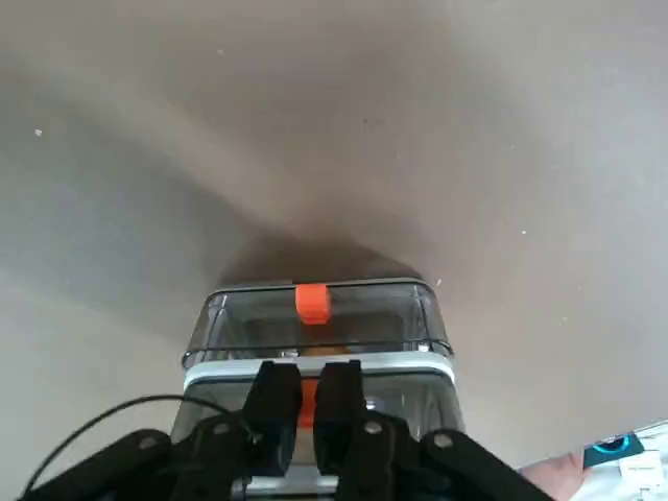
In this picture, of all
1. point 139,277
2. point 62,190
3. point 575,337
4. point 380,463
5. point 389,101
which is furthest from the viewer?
point 575,337

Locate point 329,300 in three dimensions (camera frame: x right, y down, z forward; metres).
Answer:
(-0.004, 0.022, 0.200)

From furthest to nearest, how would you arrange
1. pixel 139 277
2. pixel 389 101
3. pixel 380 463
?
1. pixel 139 277
2. pixel 389 101
3. pixel 380 463

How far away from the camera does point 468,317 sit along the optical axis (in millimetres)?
245

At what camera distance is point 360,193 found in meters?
0.188

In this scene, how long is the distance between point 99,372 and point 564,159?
315 millimetres

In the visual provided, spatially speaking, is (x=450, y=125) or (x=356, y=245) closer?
(x=450, y=125)

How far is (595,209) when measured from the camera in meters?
0.192

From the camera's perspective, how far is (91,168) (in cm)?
18.0

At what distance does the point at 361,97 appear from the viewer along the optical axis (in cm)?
15.9

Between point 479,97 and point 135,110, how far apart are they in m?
0.138

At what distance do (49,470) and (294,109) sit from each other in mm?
448

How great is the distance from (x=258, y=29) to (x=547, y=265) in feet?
0.593

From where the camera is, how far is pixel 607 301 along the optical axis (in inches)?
9.20

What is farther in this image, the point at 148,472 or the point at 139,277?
the point at 139,277

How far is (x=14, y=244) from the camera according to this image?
209 mm

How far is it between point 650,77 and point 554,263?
0.313ft

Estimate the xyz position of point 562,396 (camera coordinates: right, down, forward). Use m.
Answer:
(0.169, 0.106, 0.301)

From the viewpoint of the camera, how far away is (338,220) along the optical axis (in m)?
0.198

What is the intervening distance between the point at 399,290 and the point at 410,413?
65 millimetres

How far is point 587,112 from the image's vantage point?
162 millimetres

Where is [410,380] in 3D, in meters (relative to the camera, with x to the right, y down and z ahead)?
(0.033, 0.056, 0.180)

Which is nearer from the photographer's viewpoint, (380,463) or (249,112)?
(380,463)
